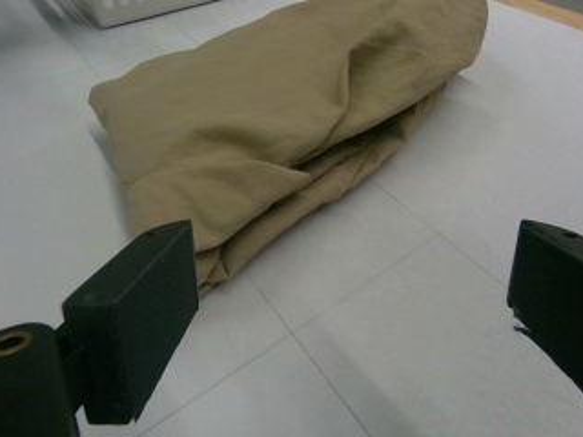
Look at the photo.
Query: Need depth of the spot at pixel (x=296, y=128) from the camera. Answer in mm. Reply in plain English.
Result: The depth of the spot at pixel (x=296, y=128) is 196 mm.
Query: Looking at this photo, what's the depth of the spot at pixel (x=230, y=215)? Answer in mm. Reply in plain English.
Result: Along the camera's viewing axis, the spot at pixel (x=230, y=215) is 172 mm out.
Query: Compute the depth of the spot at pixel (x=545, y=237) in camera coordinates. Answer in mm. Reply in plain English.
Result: In camera coordinates, the spot at pixel (x=545, y=237) has a depth of 81 mm.
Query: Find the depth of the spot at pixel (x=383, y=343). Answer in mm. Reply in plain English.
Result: The spot at pixel (x=383, y=343) has a depth from the camera of 169 mm.
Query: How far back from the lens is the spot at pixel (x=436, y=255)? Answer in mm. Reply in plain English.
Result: The spot at pixel (x=436, y=255) has a depth from the camera of 198 mm.
